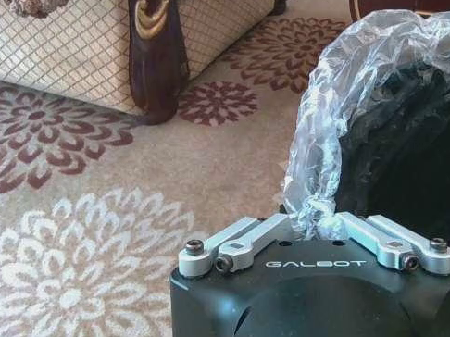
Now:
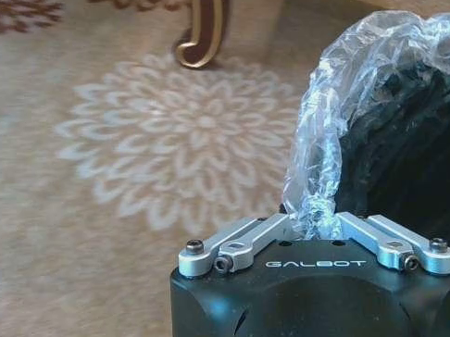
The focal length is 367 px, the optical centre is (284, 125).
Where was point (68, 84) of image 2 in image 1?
[274, 161]
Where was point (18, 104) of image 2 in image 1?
[244, 179]
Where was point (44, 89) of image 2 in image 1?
[259, 166]
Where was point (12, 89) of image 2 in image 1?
[238, 167]
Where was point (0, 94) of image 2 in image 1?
[231, 172]
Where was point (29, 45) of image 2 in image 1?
[241, 131]
